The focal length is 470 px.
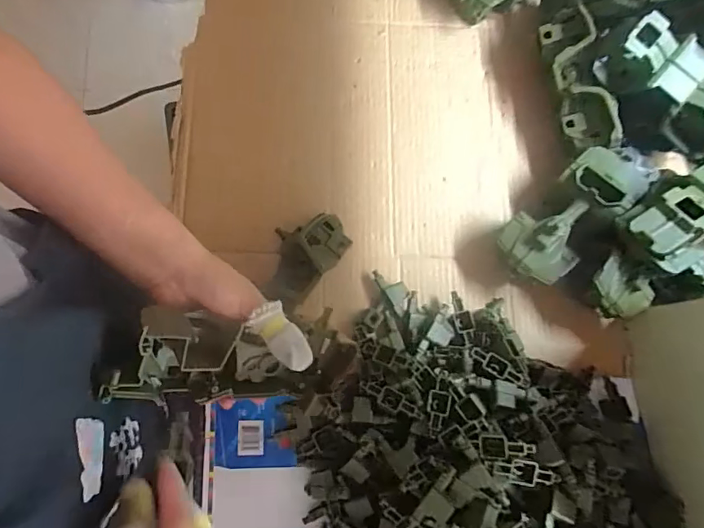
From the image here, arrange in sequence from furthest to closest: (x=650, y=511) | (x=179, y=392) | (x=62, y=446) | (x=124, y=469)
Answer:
1. (x=650, y=511)
2. (x=179, y=392)
3. (x=124, y=469)
4. (x=62, y=446)

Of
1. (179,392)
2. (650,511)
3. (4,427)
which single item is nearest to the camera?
(4,427)

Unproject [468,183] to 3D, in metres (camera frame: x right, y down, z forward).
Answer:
(0.141, -0.099, 0.582)

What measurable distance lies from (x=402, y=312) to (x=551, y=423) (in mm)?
175

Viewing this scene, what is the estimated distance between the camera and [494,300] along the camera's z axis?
0.555 meters

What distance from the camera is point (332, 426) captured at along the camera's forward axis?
1.599 feet

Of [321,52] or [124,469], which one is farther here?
[321,52]

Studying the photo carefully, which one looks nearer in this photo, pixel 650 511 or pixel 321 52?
pixel 650 511

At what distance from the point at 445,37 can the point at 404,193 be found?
0.748ft

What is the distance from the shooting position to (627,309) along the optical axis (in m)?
0.513

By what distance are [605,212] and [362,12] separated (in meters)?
0.390

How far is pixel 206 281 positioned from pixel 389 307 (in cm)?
25.9

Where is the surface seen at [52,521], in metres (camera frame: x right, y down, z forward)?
(-0.144, 0.124, 0.217)

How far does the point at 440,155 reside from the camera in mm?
592

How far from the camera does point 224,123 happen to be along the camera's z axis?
0.596 metres

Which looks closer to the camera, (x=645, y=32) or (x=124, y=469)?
(x=124, y=469)

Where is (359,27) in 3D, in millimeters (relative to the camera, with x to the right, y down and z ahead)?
(9, -312, 614)

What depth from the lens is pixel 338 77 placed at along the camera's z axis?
1.964 ft

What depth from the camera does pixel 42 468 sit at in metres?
0.213

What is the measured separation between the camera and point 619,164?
54.1 cm

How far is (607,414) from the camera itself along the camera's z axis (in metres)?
0.531

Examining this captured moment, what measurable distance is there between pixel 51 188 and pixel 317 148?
1.130 feet

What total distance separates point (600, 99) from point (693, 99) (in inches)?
3.59
